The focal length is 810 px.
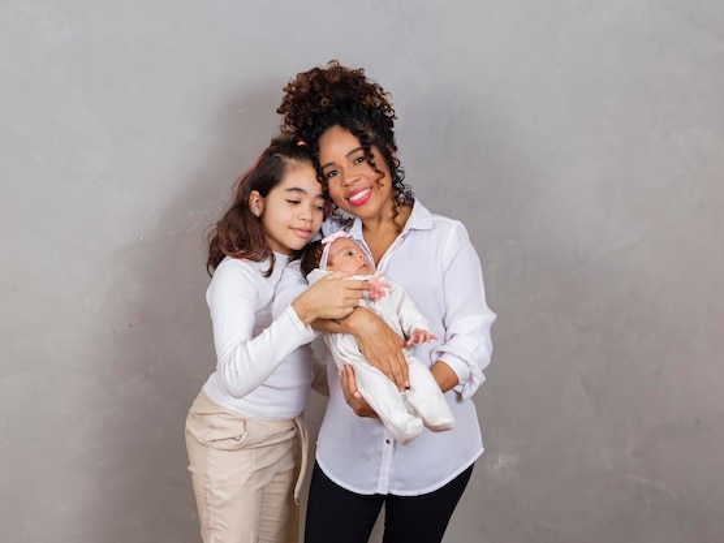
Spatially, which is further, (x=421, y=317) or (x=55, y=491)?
(x=55, y=491)

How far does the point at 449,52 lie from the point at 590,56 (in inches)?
18.8

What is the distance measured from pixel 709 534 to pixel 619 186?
4.45 ft

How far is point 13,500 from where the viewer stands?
283 centimetres

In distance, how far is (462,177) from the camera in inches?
112

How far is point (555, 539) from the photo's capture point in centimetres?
305

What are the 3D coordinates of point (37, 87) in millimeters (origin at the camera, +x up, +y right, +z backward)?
(602, -1065, -2619)

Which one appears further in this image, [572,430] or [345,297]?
[572,430]

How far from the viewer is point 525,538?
305cm

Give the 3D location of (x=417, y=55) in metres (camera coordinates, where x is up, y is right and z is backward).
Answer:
(0.74, 0.19, -2.78)

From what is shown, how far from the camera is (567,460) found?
2993mm

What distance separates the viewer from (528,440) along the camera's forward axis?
9.80 feet

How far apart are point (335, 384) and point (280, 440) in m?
0.22

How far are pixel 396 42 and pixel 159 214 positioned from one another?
1.01m

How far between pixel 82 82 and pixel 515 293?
1.65 metres

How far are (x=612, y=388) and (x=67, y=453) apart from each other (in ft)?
6.45

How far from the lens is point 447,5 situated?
2.76 m

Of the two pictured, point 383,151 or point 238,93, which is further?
point 238,93

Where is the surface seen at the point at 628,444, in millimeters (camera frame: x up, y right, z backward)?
(-633, 973, -2972)

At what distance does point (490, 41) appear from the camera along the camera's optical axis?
9.08ft

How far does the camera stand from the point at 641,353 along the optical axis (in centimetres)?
293
